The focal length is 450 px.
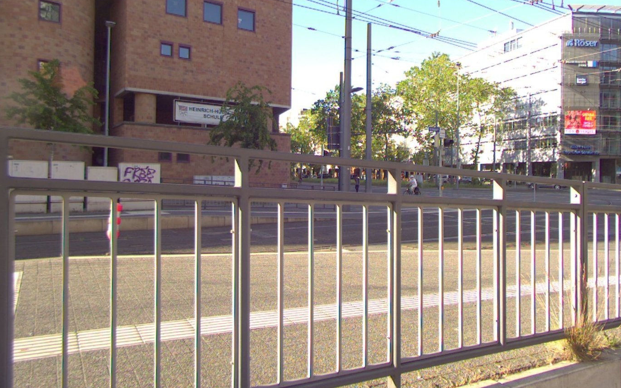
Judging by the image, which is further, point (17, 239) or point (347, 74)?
point (347, 74)

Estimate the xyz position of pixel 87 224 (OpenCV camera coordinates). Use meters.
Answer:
(-5.07, 0.66, 10.20)

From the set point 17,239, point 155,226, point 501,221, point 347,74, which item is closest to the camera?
point 17,239

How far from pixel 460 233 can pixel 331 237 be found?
3186mm

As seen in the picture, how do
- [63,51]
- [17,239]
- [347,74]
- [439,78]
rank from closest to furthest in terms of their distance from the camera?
[17,239]
[347,74]
[63,51]
[439,78]

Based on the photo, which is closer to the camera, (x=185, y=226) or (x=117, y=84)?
(x=185, y=226)

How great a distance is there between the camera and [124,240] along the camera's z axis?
8751 millimetres

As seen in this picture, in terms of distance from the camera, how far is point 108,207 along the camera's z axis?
1282cm

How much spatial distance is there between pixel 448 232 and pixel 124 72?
23859mm

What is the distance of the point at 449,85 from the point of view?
65.0m

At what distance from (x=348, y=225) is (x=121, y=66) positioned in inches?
885

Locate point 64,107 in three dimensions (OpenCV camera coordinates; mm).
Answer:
(-11636, -3938, 20902)

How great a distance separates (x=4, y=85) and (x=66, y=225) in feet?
64.3

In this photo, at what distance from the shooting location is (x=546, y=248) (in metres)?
7.38

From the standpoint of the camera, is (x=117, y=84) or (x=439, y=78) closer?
(x=117, y=84)

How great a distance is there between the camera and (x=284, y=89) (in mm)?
34026

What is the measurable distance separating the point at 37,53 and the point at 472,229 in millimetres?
25124

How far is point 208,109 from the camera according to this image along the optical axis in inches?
1214

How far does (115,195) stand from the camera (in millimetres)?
13337

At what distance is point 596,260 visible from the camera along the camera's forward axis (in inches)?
254

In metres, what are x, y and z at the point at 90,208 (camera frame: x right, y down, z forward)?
(-6.12, 0.39, 12.50)

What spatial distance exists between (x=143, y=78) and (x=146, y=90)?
772mm

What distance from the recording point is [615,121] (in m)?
67.3
